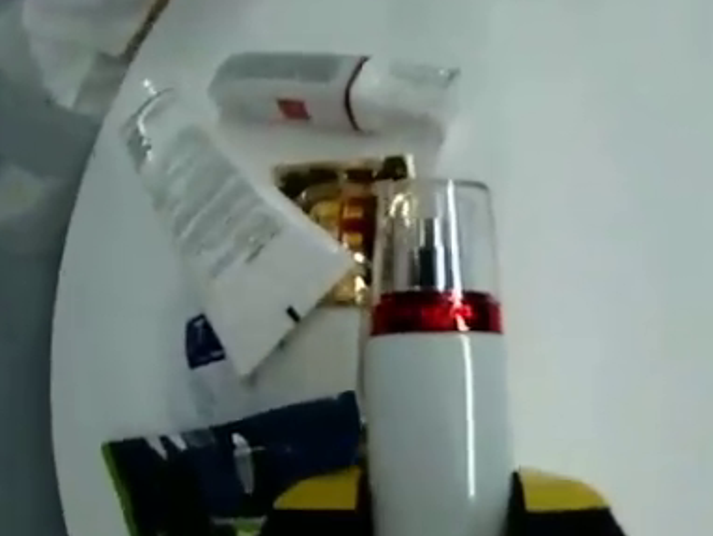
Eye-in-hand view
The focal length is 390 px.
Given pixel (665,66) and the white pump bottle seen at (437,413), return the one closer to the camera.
It's the white pump bottle seen at (437,413).
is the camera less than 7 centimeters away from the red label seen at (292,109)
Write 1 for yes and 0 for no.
0
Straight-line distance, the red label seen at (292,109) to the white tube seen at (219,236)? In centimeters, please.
Around 6.7 centimeters.
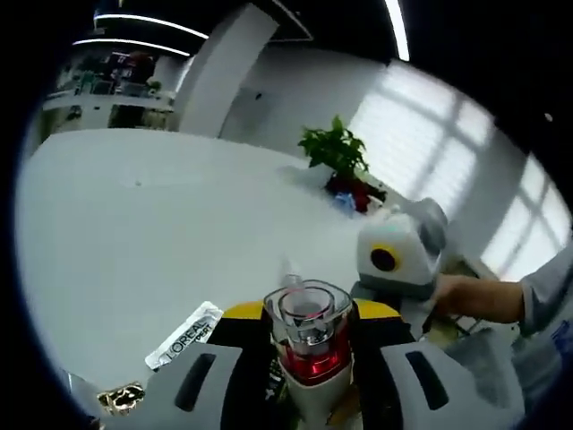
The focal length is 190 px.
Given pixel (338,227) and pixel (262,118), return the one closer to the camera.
It's pixel (338,227).
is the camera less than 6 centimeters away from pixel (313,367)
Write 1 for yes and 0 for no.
0
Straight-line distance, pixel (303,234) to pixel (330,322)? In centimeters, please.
Around 38.4 centimeters.
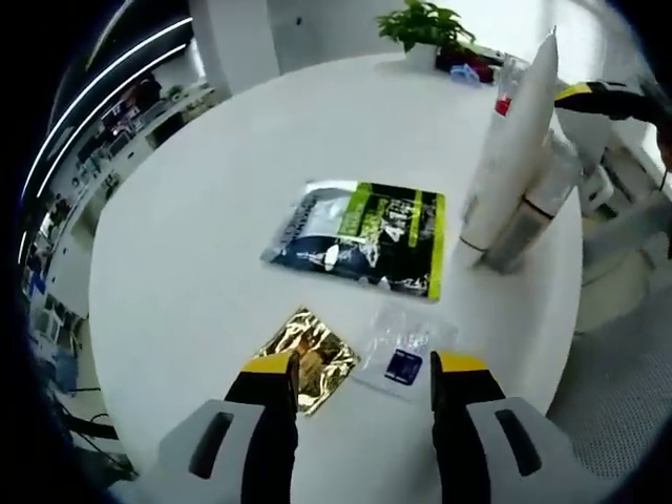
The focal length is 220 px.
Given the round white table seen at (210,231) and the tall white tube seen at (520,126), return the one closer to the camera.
It's the tall white tube.
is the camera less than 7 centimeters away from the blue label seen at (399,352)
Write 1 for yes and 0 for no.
0
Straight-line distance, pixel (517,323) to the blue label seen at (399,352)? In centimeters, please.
Around 10.5 centimeters.
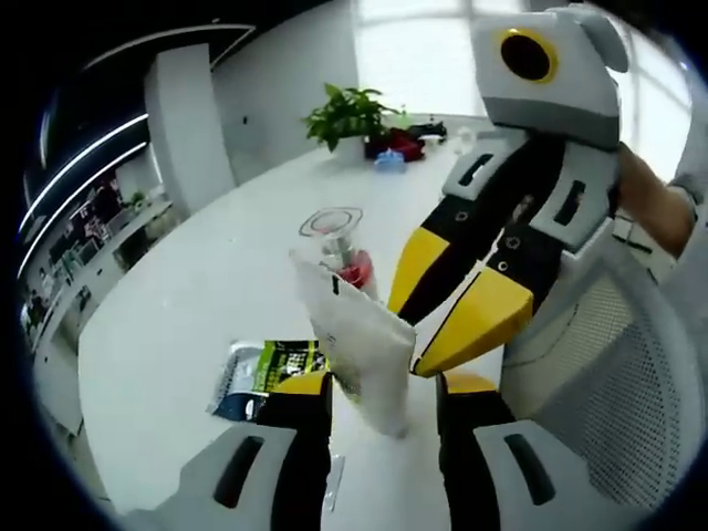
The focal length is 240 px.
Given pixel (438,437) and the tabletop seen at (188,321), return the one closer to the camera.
It's pixel (438,437).
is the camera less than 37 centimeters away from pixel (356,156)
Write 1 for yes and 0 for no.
0
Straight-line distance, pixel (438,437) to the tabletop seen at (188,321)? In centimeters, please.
Around 42.2 centimeters.
